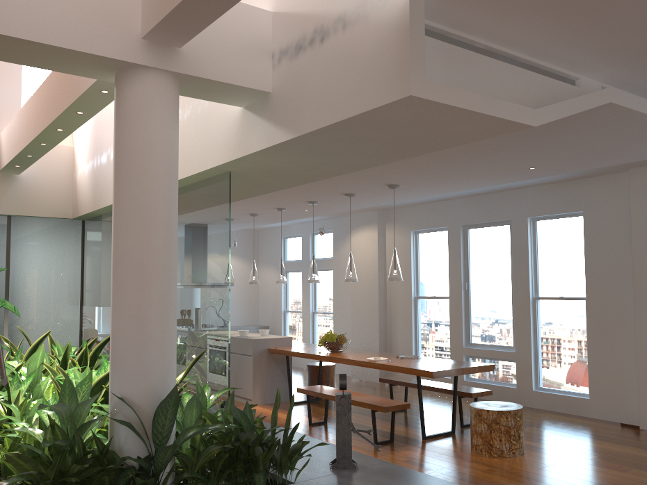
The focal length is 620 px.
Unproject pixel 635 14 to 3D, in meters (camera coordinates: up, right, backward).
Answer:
(1.05, 1.44, -2.84)

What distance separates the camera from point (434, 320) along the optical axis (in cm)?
896

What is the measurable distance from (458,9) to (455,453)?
397cm

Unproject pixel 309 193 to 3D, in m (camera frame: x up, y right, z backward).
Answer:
(0.55, -0.15, -6.89)

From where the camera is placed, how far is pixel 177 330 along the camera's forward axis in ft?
15.9

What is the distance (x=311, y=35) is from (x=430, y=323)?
643 cm

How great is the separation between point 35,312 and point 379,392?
15.0 ft

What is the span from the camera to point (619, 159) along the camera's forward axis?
517 centimetres

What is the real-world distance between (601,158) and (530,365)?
3295 millimetres

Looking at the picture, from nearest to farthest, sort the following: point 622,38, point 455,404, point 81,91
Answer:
point 622,38
point 81,91
point 455,404

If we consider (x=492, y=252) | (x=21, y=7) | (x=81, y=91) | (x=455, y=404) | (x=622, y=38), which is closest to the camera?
(x=21, y=7)

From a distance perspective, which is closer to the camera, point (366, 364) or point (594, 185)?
point (366, 364)

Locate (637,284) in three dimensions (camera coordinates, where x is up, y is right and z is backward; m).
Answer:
(-0.44, 3.27, -6.40)

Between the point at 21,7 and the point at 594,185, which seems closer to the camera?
the point at 21,7

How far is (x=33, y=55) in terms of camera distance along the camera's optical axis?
296 cm

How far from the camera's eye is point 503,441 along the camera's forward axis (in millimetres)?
5281

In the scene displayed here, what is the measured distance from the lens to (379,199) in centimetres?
740

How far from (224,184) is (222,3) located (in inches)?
67.4

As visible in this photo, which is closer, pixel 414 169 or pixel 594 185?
pixel 414 169

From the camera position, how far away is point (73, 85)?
162 inches

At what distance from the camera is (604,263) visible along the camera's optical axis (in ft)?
22.4

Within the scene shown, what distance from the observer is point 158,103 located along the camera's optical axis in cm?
314

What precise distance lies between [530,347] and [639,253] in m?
1.81
